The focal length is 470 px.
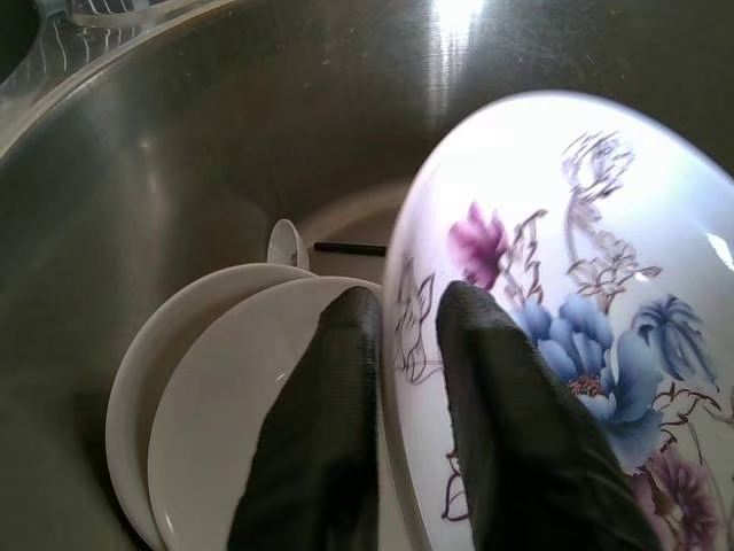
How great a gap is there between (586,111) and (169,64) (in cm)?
17.9

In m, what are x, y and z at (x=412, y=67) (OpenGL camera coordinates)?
(0.026, 0.115, -0.264)

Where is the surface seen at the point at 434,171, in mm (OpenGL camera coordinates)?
(18, 27, -126)

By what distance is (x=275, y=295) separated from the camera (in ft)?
0.774

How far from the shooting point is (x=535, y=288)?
15.4 centimetres

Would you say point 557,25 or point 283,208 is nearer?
point 557,25

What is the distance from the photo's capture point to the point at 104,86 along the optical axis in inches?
7.56

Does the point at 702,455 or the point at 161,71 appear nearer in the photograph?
the point at 702,455

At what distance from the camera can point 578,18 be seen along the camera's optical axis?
239 millimetres

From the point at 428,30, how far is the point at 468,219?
162mm

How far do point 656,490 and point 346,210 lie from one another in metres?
0.228

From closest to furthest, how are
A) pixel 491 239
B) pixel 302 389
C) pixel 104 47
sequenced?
pixel 302 389 < pixel 491 239 < pixel 104 47

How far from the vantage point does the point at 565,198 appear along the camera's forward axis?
0.163 m

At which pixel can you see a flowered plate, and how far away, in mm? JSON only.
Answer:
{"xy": [574, 346], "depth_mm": 153}

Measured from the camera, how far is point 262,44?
235 millimetres

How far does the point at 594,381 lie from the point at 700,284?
0.060 meters

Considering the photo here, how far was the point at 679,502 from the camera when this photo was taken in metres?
0.145

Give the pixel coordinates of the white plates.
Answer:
(219, 402)

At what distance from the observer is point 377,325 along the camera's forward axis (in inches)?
3.24
